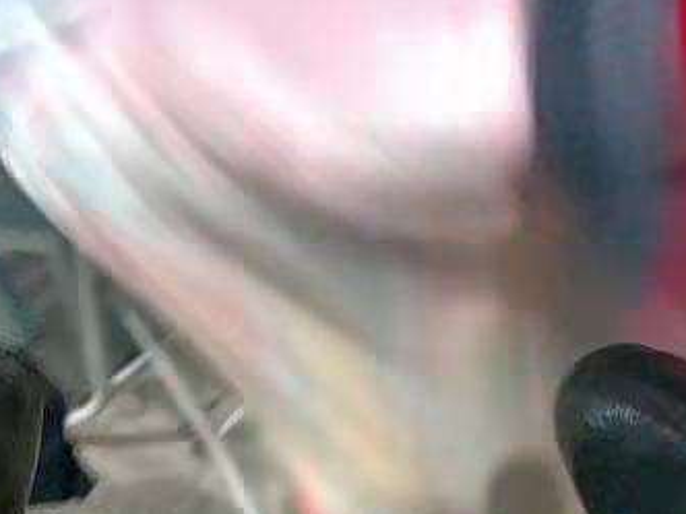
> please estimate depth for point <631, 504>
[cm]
around 8.6 cm
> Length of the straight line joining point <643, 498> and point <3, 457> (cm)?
around 6.4 cm
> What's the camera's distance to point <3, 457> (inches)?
around 3.2 in
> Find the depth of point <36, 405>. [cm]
around 9.5 cm
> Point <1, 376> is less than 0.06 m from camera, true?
no
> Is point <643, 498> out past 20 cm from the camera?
no
